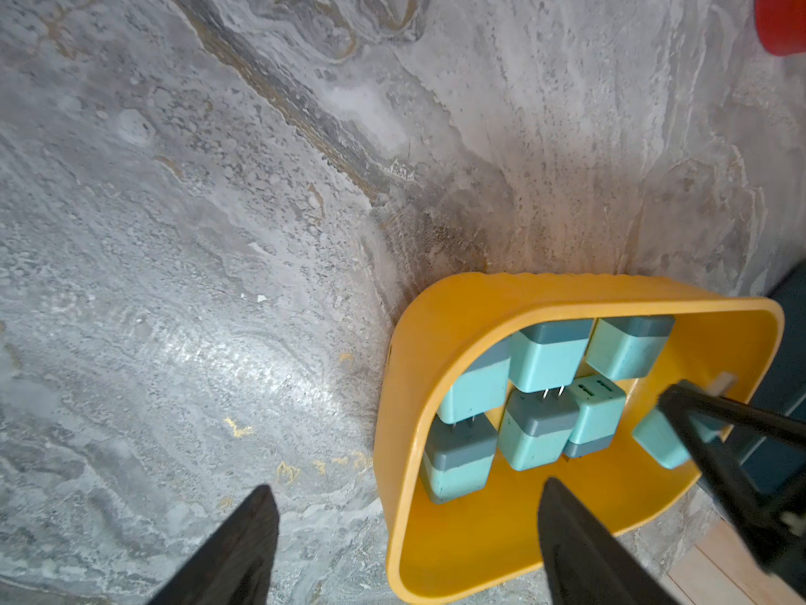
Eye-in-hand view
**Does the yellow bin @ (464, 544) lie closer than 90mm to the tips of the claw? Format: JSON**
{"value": false}

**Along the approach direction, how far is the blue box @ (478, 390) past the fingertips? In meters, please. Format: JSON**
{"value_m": 0.082}

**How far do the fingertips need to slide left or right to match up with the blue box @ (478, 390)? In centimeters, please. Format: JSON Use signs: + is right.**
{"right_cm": 3.7}

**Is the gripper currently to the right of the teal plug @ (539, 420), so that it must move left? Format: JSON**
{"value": false}

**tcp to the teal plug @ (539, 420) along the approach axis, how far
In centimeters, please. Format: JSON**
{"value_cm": 9.9}

